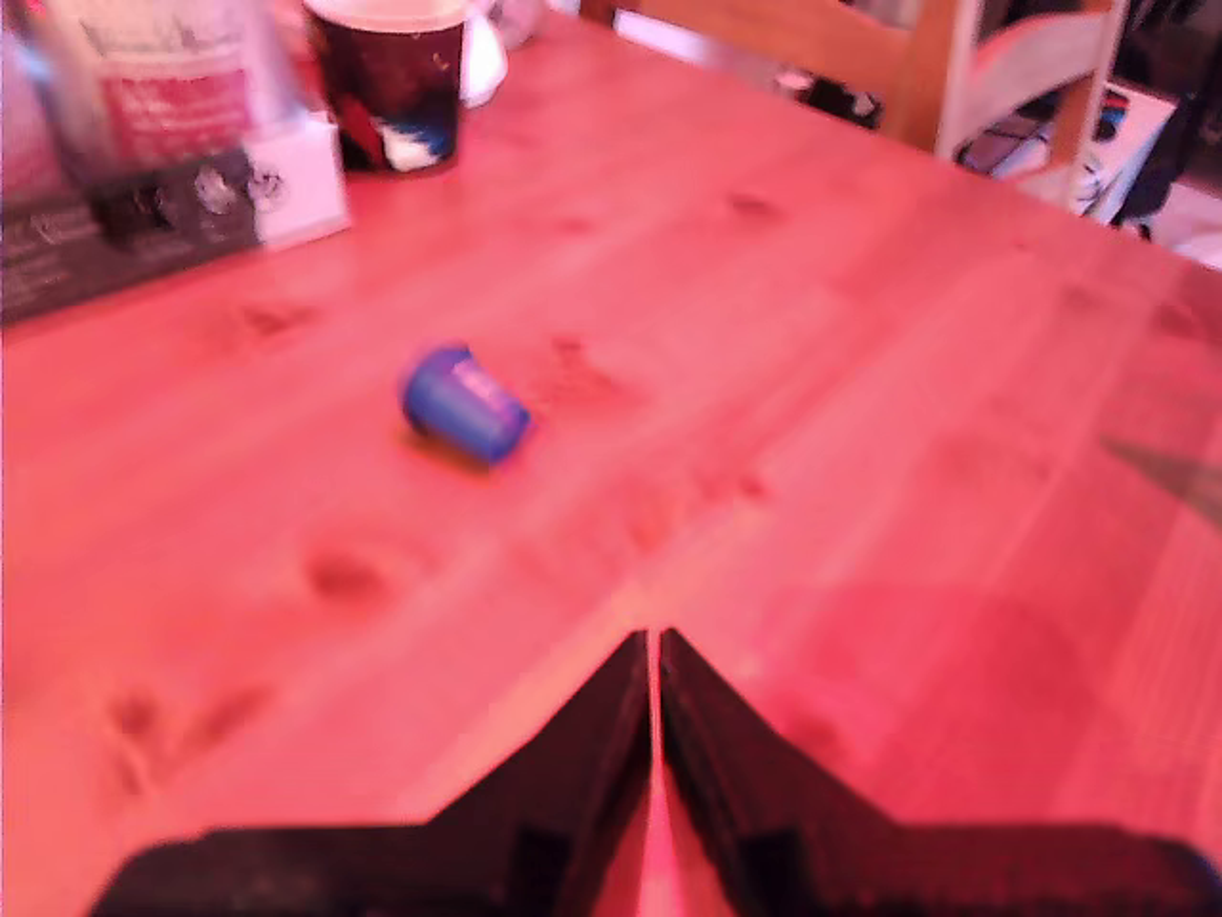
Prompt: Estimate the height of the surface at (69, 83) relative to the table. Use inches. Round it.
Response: Roughly 3 inches

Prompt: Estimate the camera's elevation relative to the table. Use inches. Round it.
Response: Roughly 9 inches

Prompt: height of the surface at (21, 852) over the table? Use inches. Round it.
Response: Roughly 0 inches

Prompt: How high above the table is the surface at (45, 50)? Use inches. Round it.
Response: Roughly 4 inches

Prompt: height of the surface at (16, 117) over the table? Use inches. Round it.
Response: Roughly 3 inches

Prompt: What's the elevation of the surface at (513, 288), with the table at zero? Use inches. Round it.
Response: Roughly 0 inches

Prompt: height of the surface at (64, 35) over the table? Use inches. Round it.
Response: Roughly 4 inches

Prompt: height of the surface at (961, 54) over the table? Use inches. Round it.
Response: Roughly 2 inches

